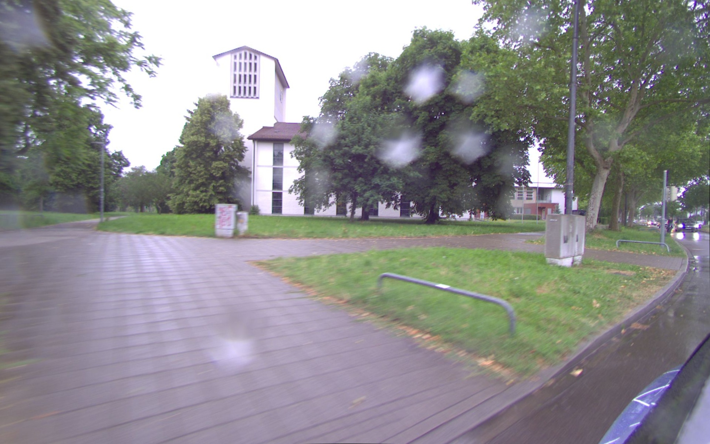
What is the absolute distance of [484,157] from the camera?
25170mm

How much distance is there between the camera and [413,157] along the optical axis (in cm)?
2399

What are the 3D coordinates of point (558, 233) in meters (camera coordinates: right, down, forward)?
(5.29, 0.39, 9.35)

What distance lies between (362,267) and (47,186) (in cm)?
4614

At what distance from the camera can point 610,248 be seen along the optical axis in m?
14.6

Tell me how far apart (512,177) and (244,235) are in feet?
65.7

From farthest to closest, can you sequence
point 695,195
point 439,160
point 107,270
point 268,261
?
1. point 695,195
2. point 439,160
3. point 268,261
4. point 107,270

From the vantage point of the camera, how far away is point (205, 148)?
148 feet

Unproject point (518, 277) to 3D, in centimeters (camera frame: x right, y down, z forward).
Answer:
(316, 108, 689)

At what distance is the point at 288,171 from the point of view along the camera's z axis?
4644cm

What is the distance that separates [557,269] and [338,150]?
1409cm

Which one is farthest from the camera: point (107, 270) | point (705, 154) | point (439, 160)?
point (705, 154)

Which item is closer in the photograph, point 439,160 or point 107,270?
point 107,270

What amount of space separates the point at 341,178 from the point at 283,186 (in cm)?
2707

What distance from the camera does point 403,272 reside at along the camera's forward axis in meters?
6.85

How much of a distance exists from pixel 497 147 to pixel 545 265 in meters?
19.2

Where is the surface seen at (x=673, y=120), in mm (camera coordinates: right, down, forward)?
(21851, -6347, 24776)

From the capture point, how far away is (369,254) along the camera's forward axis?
8543mm

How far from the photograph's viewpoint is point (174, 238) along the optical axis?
35.7ft

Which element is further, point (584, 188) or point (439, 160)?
point (584, 188)

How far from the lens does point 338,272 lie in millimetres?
6687

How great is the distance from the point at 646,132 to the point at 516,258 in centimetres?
2164

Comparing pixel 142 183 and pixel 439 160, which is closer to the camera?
pixel 439 160
